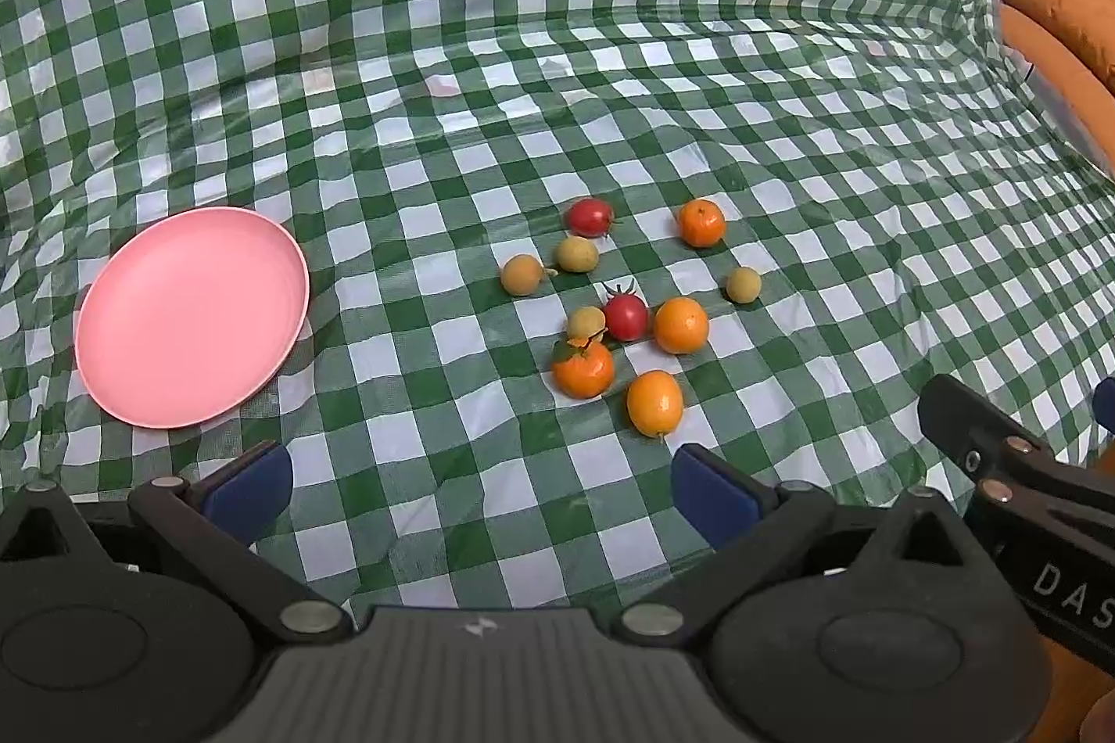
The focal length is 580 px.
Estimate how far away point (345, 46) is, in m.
0.56
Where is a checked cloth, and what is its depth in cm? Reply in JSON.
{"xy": [470, 21], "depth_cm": 58.8}
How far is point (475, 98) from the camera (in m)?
0.55
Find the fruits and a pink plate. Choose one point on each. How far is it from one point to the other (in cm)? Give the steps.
Fruits: at (626, 313), depth ~ 38.6 cm
Pink plate: at (192, 317), depth ~ 41.1 cm
Offset in the image plane ~ 32.2 cm
Depth offset = 41.1 - 38.6 = 2.5 cm
Straight-line distance = sqrt(offset in the image plane**2 + depth offset**2) = sqrt(32.2**2 + 2.5**2) = 32.3 cm
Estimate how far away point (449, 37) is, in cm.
59.3
